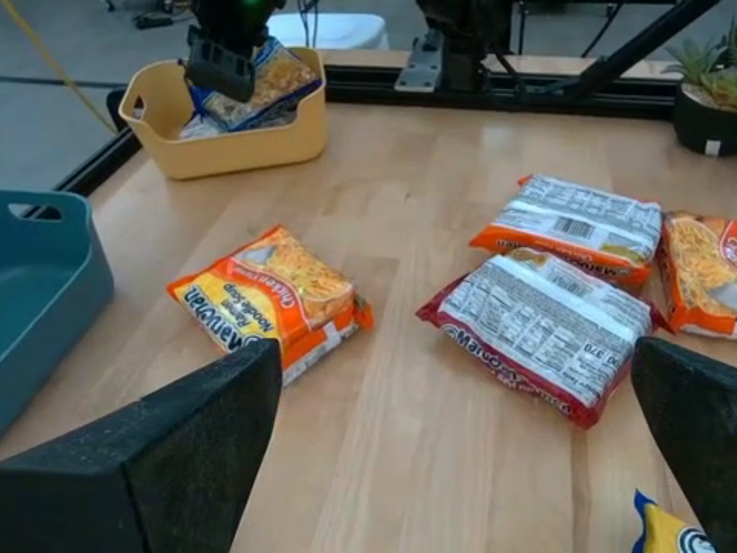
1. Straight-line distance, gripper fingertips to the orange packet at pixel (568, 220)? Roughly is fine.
approximately 0.32 m
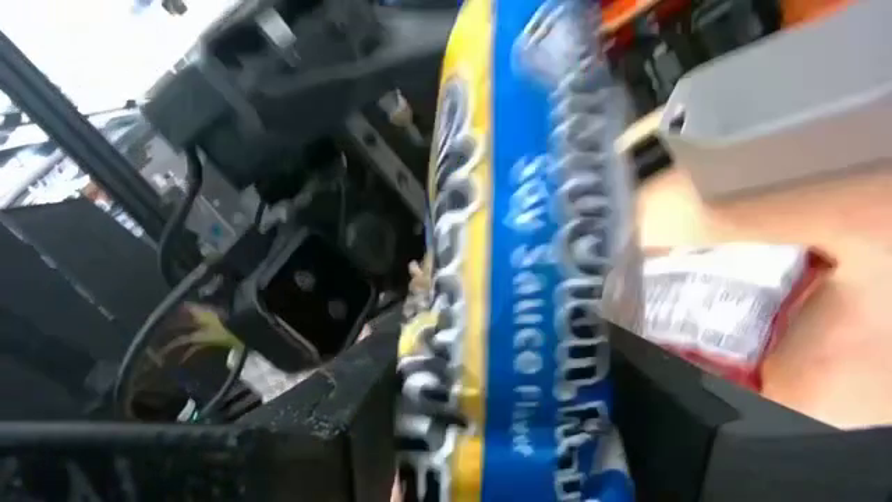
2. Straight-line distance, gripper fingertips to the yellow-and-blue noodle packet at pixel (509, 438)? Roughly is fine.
approximately 0.04 m
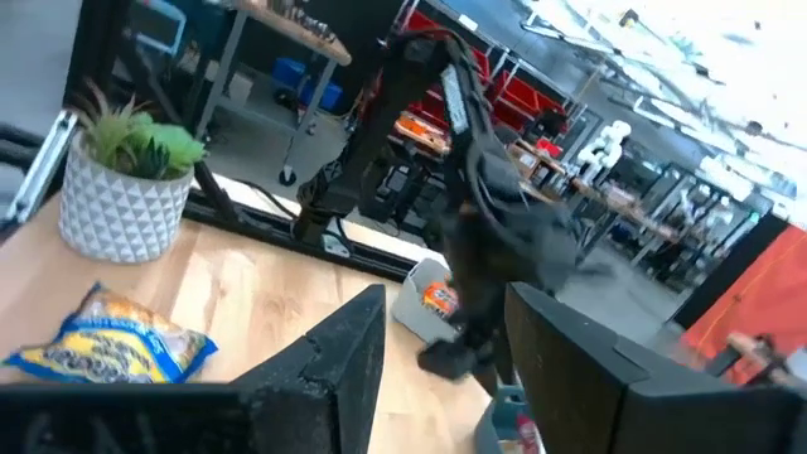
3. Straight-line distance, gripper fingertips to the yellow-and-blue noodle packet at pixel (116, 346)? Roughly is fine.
approximately 0.39 m
